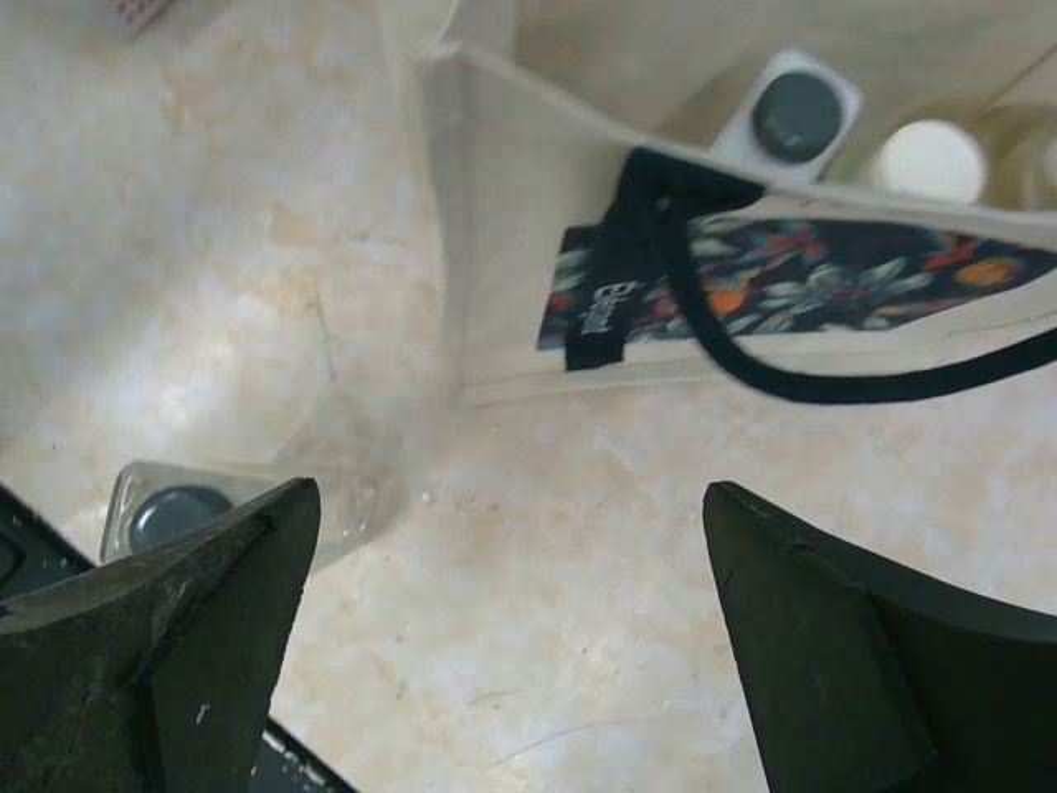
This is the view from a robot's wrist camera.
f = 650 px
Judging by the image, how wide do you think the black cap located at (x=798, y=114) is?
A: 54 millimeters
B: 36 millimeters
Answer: B
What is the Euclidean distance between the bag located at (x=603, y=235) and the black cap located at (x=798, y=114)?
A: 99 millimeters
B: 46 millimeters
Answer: A
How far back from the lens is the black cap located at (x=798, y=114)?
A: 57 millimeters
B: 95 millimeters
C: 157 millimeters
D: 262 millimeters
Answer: D
